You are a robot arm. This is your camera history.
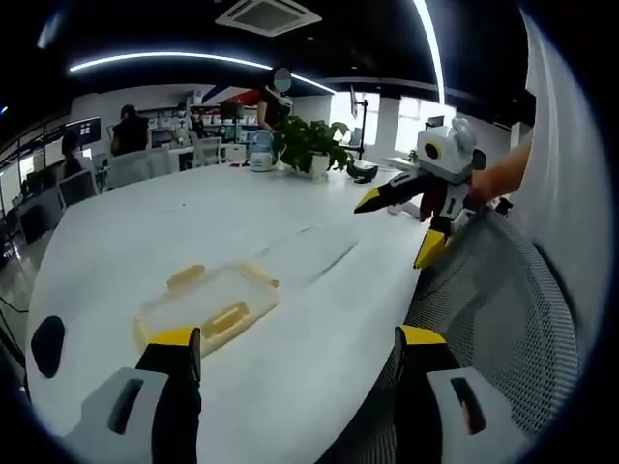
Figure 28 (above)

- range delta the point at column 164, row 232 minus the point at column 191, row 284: 5.0 in.
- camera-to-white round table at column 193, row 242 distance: 14.0 in.
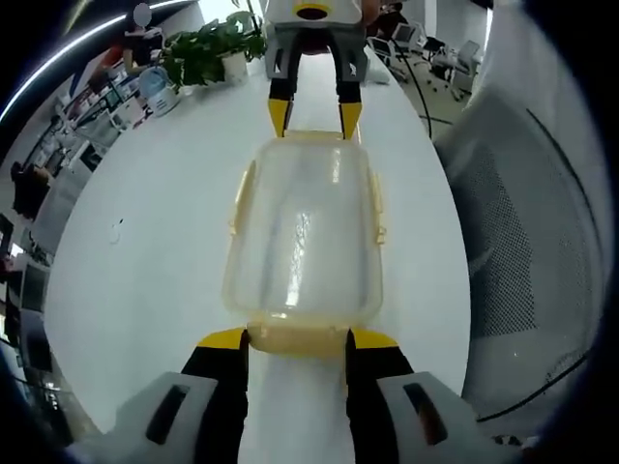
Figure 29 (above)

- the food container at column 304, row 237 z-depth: 7.4 in.
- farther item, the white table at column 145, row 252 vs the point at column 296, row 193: The white table at column 145, row 252.
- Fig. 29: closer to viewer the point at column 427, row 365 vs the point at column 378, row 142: The point at column 427, row 365.
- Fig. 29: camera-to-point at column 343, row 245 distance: 7.3 in.
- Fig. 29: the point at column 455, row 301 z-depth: 6.8 in.
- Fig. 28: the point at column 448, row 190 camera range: 8.9 in.
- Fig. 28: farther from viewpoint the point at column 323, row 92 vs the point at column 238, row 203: The point at column 323, row 92.
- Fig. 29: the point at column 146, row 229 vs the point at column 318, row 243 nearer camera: The point at column 318, row 243.
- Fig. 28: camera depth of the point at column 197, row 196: 23.4 in.
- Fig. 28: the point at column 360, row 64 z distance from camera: 135.4 in.
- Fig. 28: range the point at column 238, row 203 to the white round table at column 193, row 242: 8.9 in.
